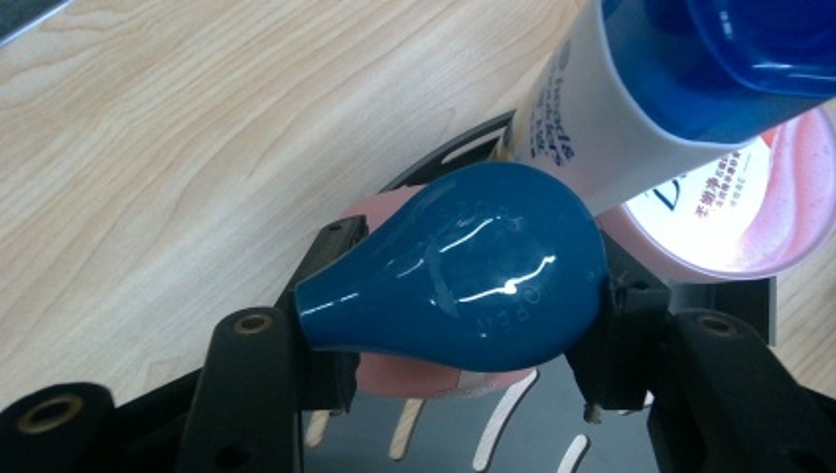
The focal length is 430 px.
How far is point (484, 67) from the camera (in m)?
0.243
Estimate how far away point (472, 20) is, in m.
0.248
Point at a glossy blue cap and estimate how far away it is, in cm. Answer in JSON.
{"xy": [466, 290], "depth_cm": 7.1}
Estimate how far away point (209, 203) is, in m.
0.221
